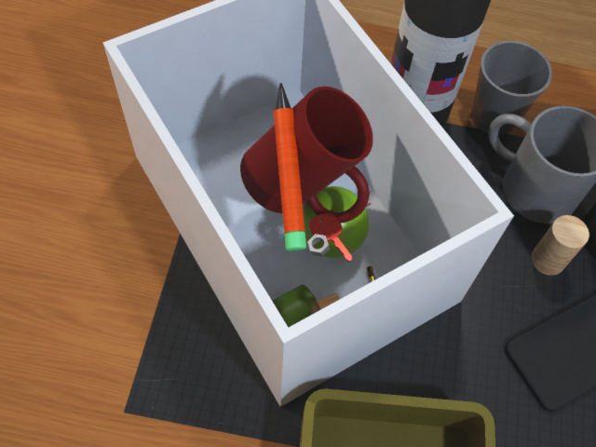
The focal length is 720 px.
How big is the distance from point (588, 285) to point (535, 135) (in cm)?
15.9

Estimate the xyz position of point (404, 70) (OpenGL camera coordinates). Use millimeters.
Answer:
(105, 151, -705)

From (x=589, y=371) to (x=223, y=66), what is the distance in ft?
1.464

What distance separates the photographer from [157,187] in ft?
2.316

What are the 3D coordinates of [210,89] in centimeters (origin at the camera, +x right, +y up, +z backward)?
(-8.6, 13.2, -71.2)

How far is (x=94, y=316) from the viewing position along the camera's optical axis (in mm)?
667

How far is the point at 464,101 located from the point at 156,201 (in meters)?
0.357

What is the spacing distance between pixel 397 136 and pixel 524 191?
0.531 ft

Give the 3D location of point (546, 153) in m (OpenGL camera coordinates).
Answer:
(0.264, 0.075, -0.753)

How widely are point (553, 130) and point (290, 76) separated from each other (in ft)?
0.914

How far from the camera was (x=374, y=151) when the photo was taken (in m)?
0.689

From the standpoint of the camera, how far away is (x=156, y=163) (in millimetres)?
636

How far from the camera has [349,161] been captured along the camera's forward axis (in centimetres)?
57.5

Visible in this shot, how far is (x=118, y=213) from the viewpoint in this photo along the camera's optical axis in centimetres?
71.8

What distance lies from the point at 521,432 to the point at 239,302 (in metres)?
0.279

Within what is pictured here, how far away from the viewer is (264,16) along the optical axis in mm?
665

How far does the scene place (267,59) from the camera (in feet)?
2.361

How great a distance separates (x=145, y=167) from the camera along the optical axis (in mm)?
718
